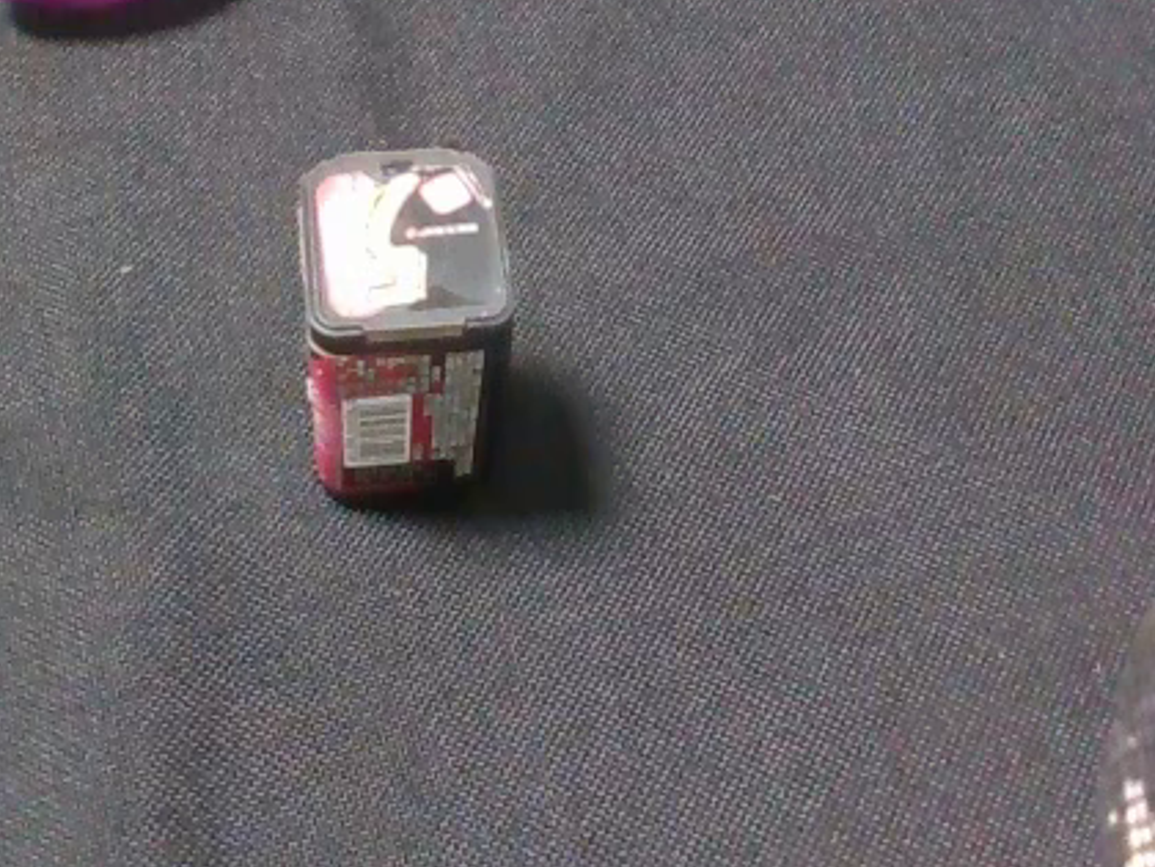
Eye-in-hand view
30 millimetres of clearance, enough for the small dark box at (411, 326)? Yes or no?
No.
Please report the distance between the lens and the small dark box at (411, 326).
333 millimetres.
